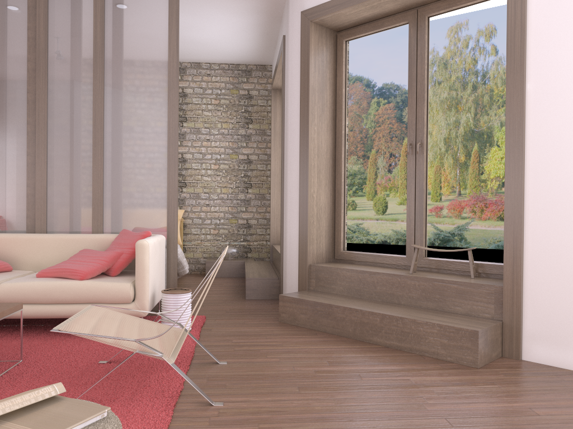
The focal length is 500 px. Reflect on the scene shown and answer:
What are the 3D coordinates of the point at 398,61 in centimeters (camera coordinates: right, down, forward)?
(100, -136, 442)

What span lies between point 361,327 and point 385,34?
104 inches

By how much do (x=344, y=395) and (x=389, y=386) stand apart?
0.31 metres

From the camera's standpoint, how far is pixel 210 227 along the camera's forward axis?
7630 mm

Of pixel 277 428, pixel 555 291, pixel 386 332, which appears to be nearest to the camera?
pixel 277 428

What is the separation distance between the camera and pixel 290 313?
4.29m

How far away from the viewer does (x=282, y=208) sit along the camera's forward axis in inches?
211

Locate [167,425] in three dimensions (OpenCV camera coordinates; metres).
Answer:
(-0.54, 0.95, 2.23)

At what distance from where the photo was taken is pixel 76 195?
4.76m

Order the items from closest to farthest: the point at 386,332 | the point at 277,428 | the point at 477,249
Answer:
1. the point at 277,428
2. the point at 386,332
3. the point at 477,249

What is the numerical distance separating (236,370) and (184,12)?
4272mm

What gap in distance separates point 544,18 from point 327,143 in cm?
213

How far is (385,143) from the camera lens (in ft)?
14.8

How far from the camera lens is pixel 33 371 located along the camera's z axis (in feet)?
9.66

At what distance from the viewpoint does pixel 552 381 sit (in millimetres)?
2907

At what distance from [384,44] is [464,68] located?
84 centimetres

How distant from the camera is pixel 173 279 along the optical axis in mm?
4790

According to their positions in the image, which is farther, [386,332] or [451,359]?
[386,332]

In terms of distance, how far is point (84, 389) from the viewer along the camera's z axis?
2.66 m

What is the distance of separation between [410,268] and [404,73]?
5.66ft

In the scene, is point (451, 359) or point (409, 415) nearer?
point (409, 415)

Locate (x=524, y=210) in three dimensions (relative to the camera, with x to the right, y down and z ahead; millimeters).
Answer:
(1590, -28, 3314)

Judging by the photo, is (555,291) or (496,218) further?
(496,218)
